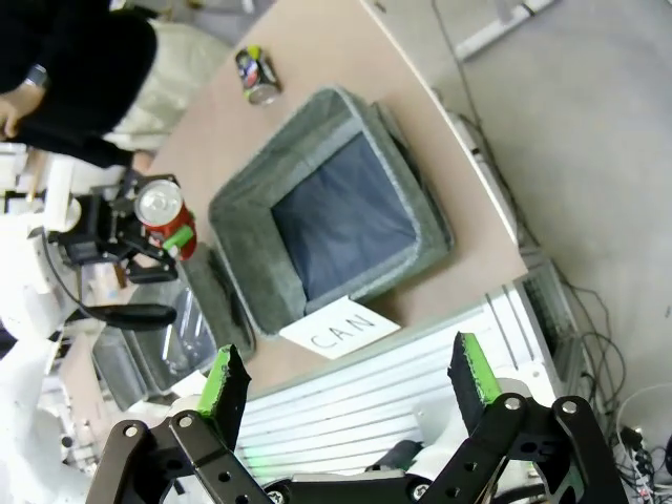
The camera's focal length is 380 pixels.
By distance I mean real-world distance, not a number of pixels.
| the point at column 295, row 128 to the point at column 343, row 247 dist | 176 mm |
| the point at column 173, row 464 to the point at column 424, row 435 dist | 460 mm |
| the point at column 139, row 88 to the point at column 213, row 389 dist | 956 mm |
